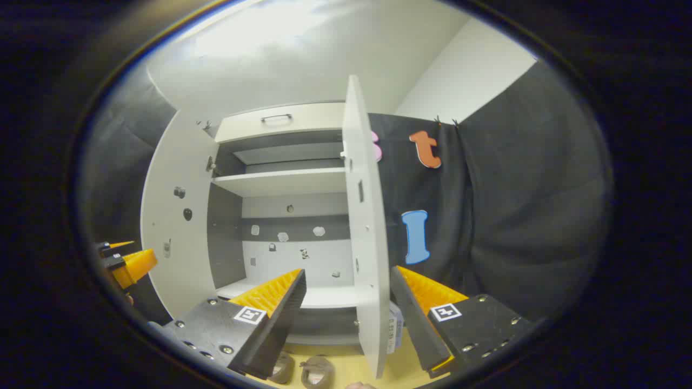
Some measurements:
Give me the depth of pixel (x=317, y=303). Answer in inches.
It's roughly 16.6 in from the lens.
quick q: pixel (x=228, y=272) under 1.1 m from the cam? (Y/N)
Y.
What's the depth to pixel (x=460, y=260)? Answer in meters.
About 0.820 m.
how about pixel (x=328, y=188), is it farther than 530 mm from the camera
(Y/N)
Y.
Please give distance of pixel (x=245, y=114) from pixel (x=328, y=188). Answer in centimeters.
About 52.5 cm apart.
